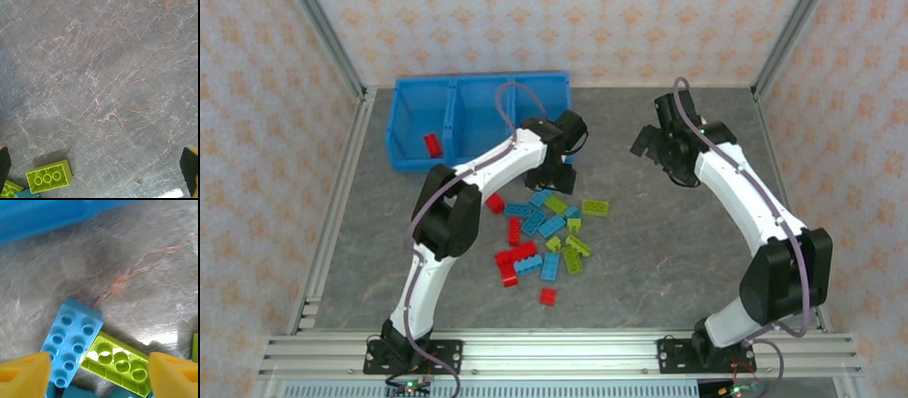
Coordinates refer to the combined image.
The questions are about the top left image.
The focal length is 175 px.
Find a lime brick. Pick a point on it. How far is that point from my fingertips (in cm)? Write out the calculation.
Where the fingertips would meet: at (94, 155), depth ~ 9.3 cm
Lime brick: at (48, 175), depth ~ 25.9 cm
Forward = object depth - fingertip depth = 25.9 - 9.3 = 16.6 cm
Right of the fingertips ~ -6.8 cm
Down from the fingertips ~ 9.3 cm
Distance = sqrt(forward**2 + right**2 + down**2) = sqrt(16.6**2 + (-6.8)**2 + 9.3**2) = 20.2 cm
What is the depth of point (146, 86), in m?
0.25
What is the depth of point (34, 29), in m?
0.30
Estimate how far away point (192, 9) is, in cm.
24.1
